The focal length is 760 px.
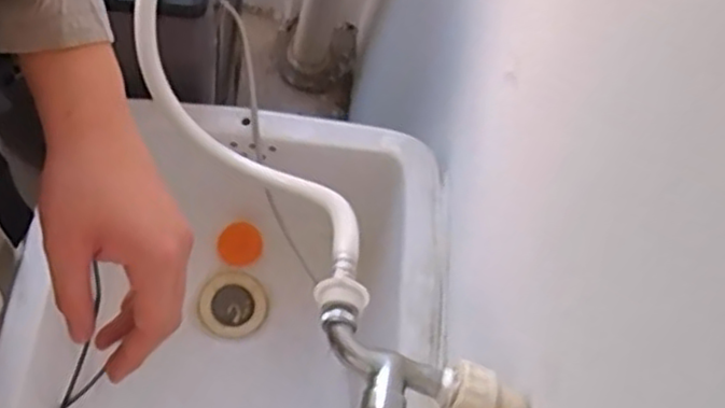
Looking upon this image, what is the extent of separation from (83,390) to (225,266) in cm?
22.7

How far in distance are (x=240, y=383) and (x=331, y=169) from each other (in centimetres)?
28.5

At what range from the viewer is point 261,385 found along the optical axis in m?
0.89

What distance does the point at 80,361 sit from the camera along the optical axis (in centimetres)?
77.0

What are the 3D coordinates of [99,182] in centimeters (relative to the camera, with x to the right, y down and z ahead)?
(-14.7, -1.1, 40.4)

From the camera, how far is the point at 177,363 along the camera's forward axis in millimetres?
890

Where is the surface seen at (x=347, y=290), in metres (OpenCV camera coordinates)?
(-0.013, 0.058, 0.526)

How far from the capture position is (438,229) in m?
0.78

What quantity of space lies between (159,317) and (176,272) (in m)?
0.03

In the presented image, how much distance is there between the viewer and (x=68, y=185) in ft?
1.31

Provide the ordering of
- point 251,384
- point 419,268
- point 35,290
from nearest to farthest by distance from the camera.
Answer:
point 35,290
point 419,268
point 251,384

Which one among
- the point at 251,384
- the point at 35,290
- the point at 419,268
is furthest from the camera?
the point at 251,384

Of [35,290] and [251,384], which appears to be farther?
[251,384]

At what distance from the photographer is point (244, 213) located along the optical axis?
0.92 meters

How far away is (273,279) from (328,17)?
2.839 feet

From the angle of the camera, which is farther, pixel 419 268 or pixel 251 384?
pixel 251 384

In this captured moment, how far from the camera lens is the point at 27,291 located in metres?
0.69

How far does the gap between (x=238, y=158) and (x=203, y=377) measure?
31.5 centimetres

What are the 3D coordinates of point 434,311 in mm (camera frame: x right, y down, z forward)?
(62, 101, 755)

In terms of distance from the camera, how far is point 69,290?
411mm

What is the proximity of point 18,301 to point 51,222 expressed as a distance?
1.083 ft

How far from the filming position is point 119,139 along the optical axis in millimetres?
414
